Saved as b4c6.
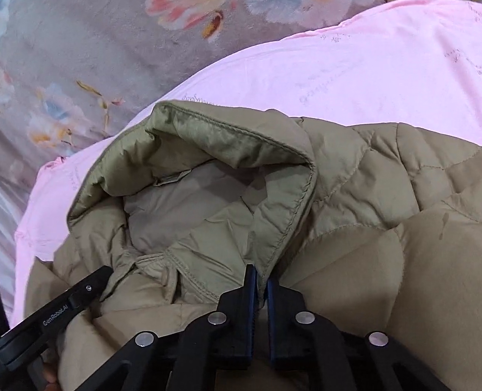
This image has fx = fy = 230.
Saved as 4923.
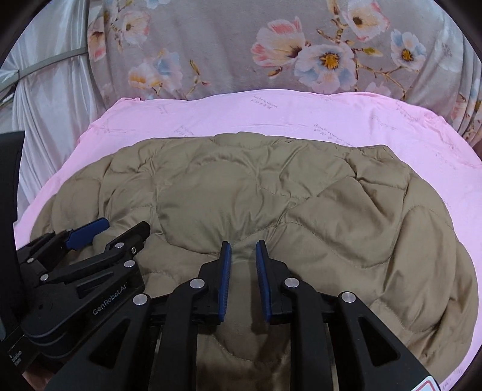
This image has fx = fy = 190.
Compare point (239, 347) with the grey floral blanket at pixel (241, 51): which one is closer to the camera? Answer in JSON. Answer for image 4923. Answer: {"estimate": "point (239, 347)"}
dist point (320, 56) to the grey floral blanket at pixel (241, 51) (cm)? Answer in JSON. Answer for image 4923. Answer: {"estimate_cm": 26.1}
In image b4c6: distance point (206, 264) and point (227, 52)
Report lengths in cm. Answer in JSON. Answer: {"estimate_cm": 37.1}
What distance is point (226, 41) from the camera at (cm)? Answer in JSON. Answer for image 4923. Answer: {"estimate_cm": 43.7}
